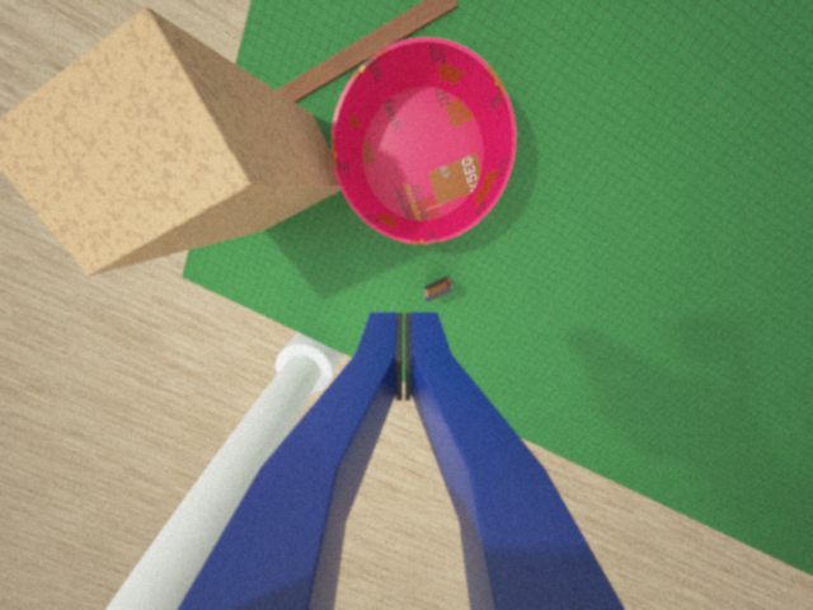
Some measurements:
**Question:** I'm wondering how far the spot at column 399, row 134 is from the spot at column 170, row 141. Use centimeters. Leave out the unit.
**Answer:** 27

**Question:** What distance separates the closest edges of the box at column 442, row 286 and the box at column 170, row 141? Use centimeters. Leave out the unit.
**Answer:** 17

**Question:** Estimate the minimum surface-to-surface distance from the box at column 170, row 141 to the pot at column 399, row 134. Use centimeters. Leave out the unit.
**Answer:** 1

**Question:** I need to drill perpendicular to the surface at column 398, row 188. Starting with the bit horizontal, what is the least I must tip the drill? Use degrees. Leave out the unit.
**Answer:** 90

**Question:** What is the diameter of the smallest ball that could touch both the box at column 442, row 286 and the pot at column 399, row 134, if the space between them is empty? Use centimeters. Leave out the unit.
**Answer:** 6

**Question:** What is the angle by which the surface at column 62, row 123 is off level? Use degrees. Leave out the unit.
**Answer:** 0

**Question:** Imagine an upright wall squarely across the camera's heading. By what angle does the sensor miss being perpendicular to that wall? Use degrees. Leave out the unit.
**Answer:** 21

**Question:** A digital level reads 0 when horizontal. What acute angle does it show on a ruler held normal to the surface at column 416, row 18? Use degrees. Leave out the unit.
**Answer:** 89

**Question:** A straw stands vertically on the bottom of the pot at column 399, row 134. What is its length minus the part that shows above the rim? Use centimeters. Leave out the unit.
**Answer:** 8

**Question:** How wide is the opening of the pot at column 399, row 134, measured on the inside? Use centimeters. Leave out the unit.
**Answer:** 18

